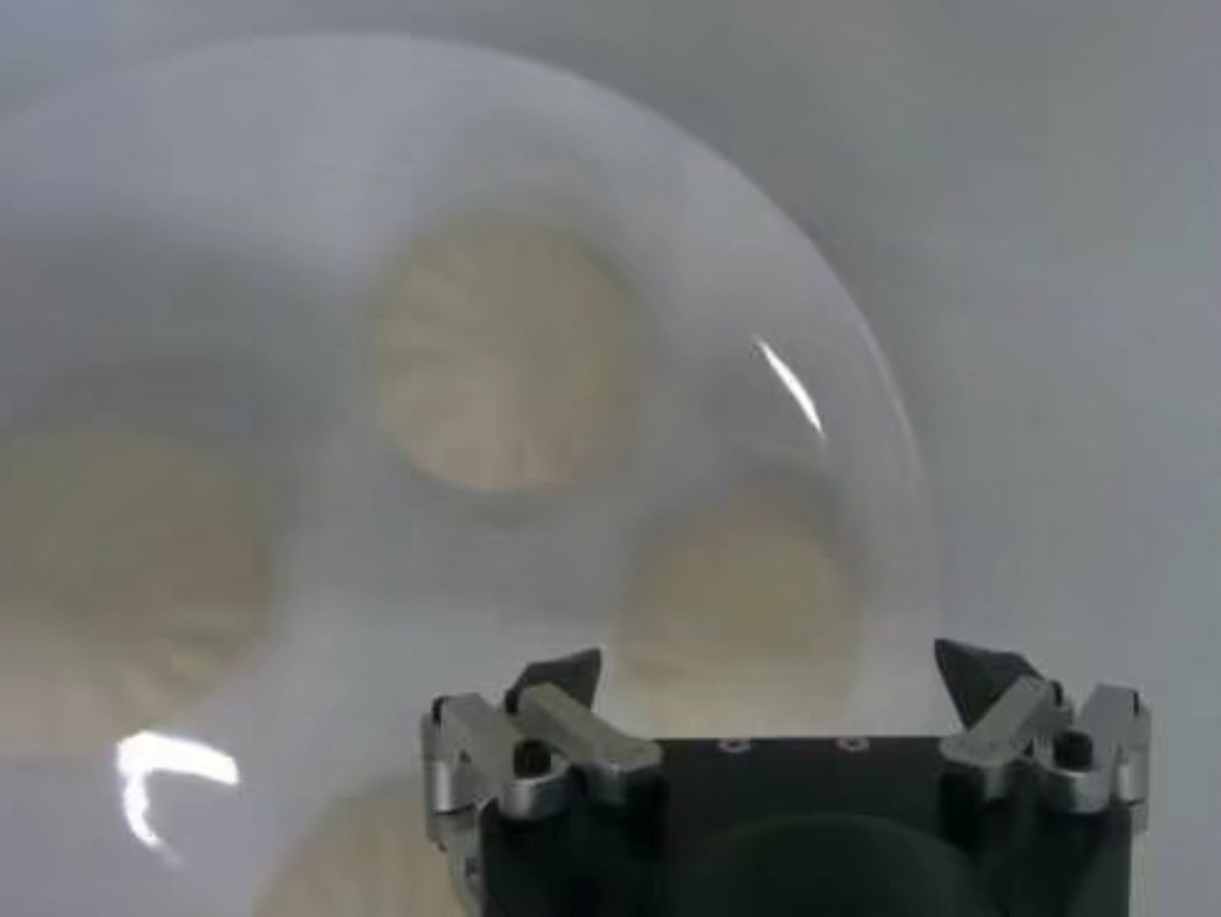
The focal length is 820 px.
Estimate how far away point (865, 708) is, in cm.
28.7
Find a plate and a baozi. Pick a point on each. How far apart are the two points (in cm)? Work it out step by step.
Plate: pixel (855, 399), depth ≈ 27.6 cm
Baozi: pixel (502, 355), depth ≈ 25.2 cm
Offset across the image ≈ 11.3 cm
Depth offset = 27.6 - 25.2 = 2.4 cm
Distance = sqrt(offset across the image^2 + depth offset^2) = sqrt(11.3^2 + 2.4^2) = 11.6 cm
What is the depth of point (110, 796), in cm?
21.4
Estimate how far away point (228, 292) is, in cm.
22.3
